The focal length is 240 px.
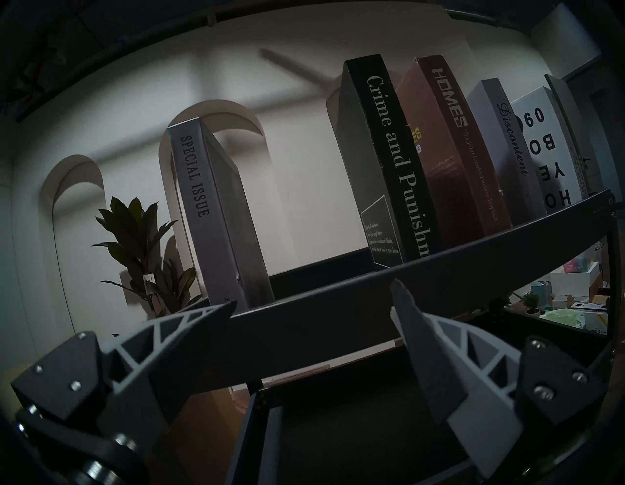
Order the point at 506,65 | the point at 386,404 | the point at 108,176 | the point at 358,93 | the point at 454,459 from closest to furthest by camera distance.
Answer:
the point at 358,93, the point at 454,459, the point at 386,404, the point at 108,176, the point at 506,65

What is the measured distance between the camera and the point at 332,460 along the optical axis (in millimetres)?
340

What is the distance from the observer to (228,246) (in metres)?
0.25

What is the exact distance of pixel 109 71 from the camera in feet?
5.26

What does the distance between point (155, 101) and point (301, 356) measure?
222.0cm

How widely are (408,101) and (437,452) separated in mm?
498

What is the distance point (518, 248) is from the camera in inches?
8.04

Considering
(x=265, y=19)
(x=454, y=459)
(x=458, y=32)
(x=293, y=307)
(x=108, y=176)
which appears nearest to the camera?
(x=293, y=307)

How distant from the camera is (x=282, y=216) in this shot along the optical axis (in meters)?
1.83

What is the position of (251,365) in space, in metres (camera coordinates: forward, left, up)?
(0.189, 0.048, -0.099)

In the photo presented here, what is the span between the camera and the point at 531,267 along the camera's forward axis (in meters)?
0.21

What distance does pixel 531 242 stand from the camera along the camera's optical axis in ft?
0.67

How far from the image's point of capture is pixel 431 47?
1.80 m

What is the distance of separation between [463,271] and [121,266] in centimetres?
205.7

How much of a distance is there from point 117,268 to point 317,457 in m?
2.06

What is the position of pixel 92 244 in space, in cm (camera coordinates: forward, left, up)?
(171.0, 179.5, 0.1)

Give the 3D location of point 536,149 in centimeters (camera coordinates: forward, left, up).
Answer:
(27.5, -32.5, 13.4)

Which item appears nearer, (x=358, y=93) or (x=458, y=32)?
(x=358, y=93)

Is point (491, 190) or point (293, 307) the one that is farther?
point (491, 190)

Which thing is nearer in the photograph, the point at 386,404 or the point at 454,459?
the point at 454,459

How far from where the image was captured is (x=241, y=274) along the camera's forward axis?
25.0 cm

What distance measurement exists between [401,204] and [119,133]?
2.23m

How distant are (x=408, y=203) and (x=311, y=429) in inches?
18.24
